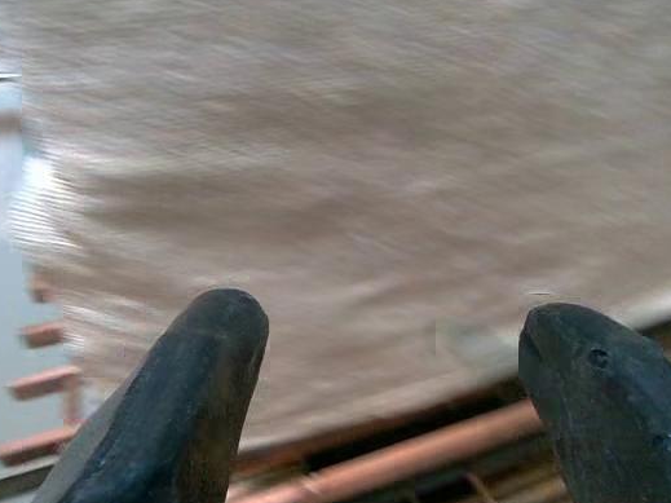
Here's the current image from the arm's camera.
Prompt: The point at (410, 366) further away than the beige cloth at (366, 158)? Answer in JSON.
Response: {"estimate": true}

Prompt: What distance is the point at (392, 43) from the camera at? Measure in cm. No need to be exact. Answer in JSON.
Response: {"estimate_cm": 16}

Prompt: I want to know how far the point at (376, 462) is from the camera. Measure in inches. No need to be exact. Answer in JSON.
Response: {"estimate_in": 10}

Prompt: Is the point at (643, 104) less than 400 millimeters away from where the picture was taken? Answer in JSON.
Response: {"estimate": true}

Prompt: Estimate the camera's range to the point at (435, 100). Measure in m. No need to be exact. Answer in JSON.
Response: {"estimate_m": 0.18}

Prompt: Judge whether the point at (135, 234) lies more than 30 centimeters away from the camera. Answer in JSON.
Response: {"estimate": false}

